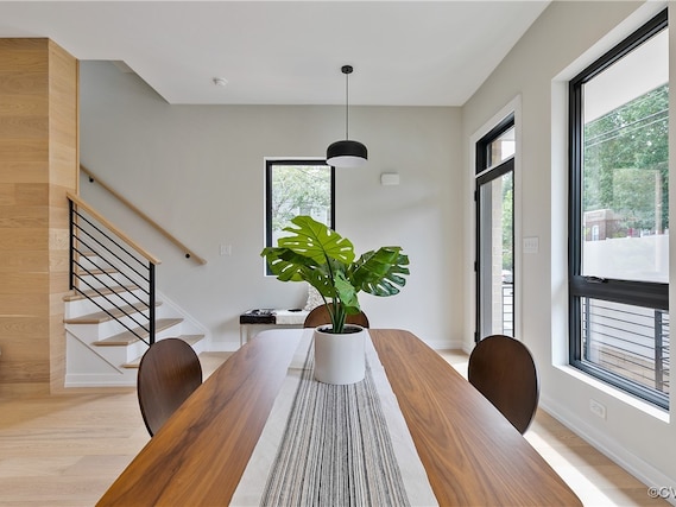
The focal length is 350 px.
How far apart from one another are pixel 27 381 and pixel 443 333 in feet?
13.0

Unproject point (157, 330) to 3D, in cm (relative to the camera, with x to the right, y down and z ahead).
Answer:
(-177, 76, 344)

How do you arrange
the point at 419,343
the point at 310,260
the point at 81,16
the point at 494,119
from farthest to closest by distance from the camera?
the point at 494,119, the point at 81,16, the point at 419,343, the point at 310,260

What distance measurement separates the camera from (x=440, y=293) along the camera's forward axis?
4.15 meters

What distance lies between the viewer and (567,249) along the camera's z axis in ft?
7.69

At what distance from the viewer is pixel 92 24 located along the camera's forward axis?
2608 millimetres

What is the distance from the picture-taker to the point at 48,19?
2.59 m

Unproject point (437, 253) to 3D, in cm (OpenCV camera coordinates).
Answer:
(119, 0, 415)

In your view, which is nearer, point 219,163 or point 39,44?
point 39,44

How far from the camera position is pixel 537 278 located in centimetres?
254

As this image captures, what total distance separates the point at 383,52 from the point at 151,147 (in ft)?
9.33

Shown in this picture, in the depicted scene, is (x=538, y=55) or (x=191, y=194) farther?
(x=191, y=194)

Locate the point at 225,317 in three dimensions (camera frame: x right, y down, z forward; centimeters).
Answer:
(-132, 75, 411)

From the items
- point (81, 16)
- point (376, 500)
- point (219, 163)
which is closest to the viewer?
point (376, 500)

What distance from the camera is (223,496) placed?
1.97ft

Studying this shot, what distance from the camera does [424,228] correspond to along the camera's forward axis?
4.15m

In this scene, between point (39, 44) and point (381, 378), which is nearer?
point (381, 378)

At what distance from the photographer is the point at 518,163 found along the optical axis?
2.78 meters

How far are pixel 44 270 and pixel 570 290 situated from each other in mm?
3948

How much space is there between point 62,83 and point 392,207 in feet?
10.9

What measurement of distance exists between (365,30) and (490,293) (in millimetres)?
2763

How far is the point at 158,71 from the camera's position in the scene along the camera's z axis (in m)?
3.31

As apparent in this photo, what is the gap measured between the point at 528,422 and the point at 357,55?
297 cm
